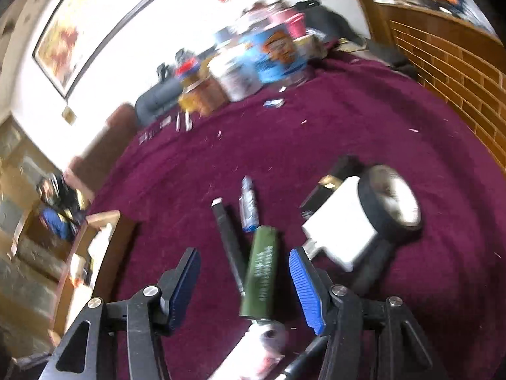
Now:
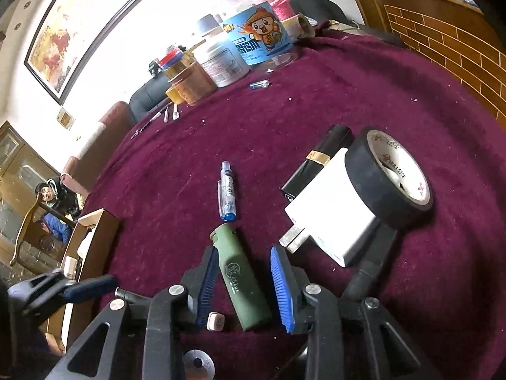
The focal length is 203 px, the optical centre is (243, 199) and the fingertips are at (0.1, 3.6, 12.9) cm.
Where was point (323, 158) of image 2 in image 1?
[335, 181]
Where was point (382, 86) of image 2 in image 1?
[386, 115]
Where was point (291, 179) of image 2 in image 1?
[308, 199]
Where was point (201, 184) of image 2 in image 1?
[222, 196]
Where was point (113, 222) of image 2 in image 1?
[128, 225]
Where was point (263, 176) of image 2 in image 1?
[281, 193]
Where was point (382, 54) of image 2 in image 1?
[389, 84]
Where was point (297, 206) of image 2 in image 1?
[314, 223]
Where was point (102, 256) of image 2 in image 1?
[118, 256]
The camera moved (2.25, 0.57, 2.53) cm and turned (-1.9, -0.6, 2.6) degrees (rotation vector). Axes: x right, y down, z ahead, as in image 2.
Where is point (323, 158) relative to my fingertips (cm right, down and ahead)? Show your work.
In image 1: (335, 181)
Lens distortion: too large to triangulate
Depth ≈ 13.0 cm
Right of the camera ≈ 5.5 cm
Down from the camera ≈ -2.8 cm
From the fingertips = (right, down, depth) − fingertips = (5.5, -2.8, 13.0) − (0.1, 3.6, 12.9) = (5.4, -6.4, 0.1) cm
Would the fingertips close on that exact spot? no
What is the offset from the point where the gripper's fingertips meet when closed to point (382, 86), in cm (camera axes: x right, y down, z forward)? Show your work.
In image 1: (386, 115)
Lens distortion: too large to triangulate
Depth ≈ 15.4 cm
Right of the camera ≈ 14.9 cm
Down from the camera ≈ -12.2 cm
From the fingertips = (right, down, depth) − fingertips = (14.9, -12.2, 15.4) − (0.1, 3.6, 12.9) = (14.8, -15.8, 2.5) cm
Would the fingertips close on that exact spot? no
